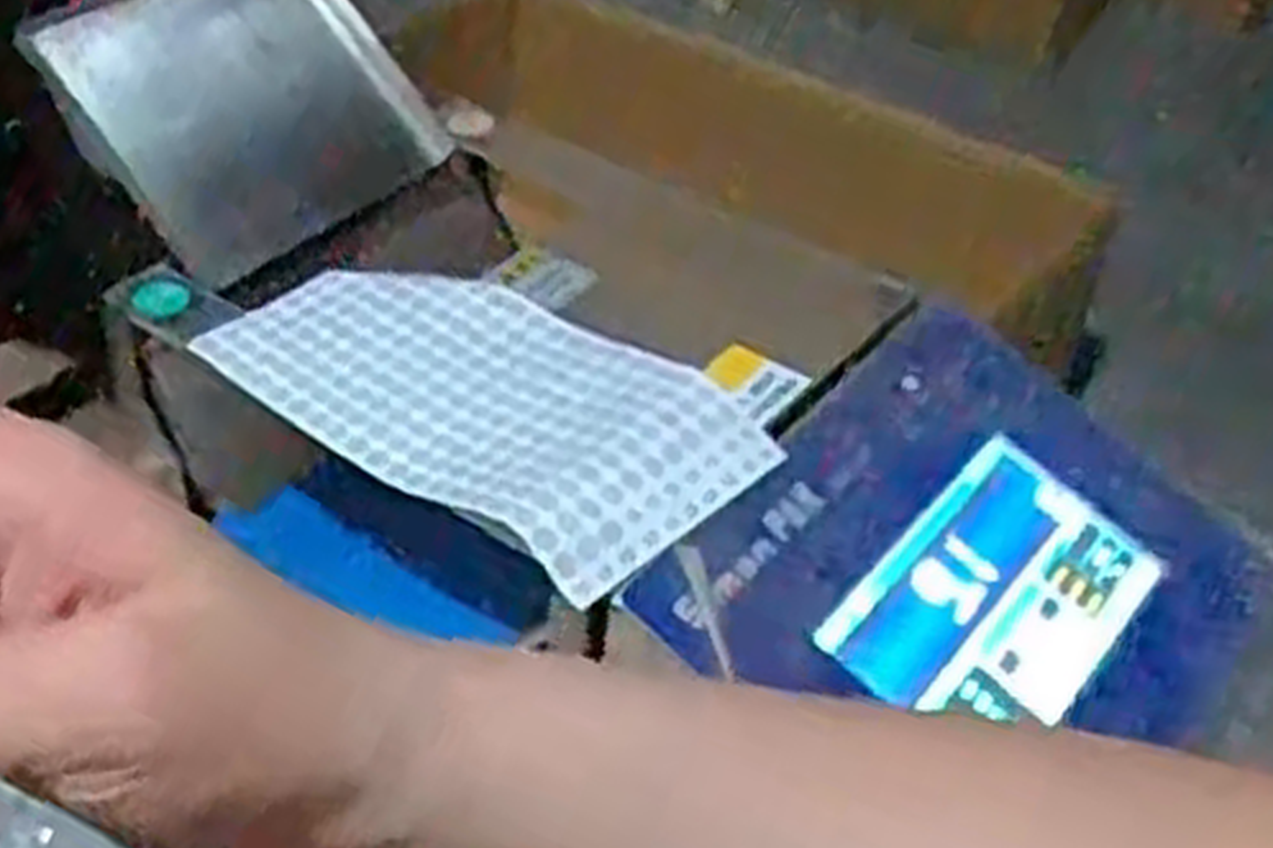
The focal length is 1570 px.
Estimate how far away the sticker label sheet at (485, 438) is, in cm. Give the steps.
Opposite edges: (190, 348), (780, 460)
Actual size ≈ 25.4 cm
Apparent size = √((780 - 190)² + (460 - 348)²) = 601 px
Depth = focal length × actual size / apparent size = 1570 × 25.4 / 601 = 66.4 cm
